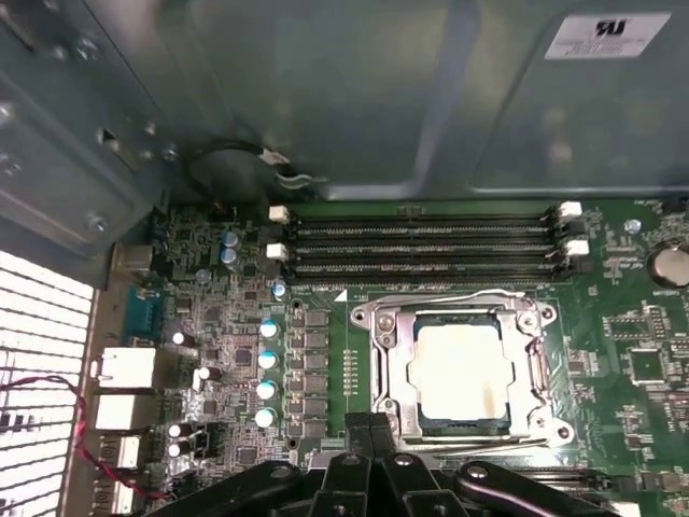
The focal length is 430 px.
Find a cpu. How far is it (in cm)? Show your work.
Location: (463, 372)
Opposite edges: (408, 380), (510, 365)
Size in pixels = √((510 − 408)² + (380 − 365)²) = 103 px
Physical size ≈ 4.9 cm
Depth = focal length × physical size ÷ size in pixels = 430 × 4.9 ÷ 103 = 20.5 cm
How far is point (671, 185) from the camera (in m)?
0.222
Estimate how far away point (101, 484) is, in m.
0.182
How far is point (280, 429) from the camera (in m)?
0.201
